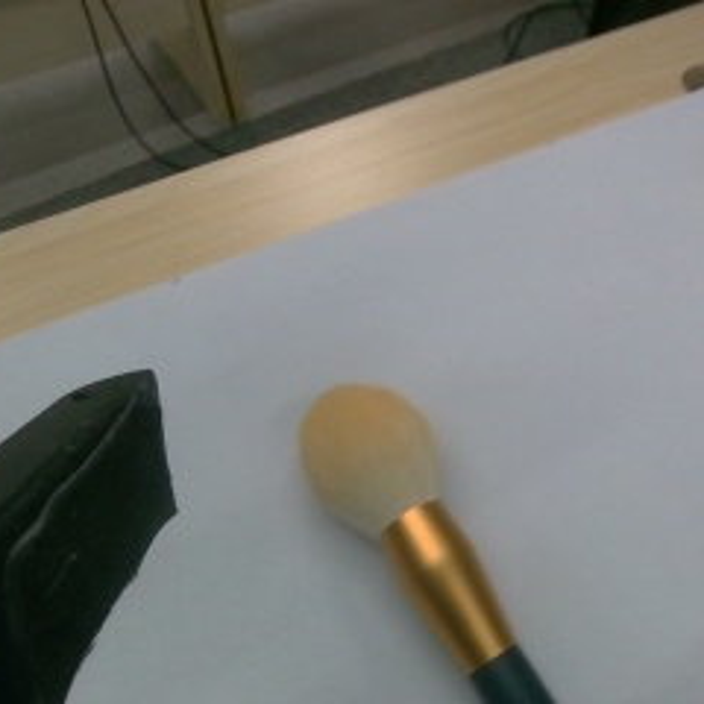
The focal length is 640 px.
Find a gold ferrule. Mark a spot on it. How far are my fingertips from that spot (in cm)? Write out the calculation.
Where the fingertips would meet: pixel (448, 395), depth ≈ 11.4 cm
Gold ferrule: pixel (429, 550), depth ≈ 18.2 cm
Forward = object depth − fingertip depth = 18.2 − 11.4 = 6.8 cm
Right of the fingertips ≈ 0.0 cm
Down from the fingertips ≈ 4.9 cm
Distance = √(forward² + right² + down²) = √(6.8² + 0.0² + 4.9²) = 8.4 cm
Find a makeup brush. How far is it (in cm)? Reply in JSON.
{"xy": [365, 435], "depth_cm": 19.4}
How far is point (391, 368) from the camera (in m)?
0.251
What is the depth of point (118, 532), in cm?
7.7
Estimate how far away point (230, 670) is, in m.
0.189
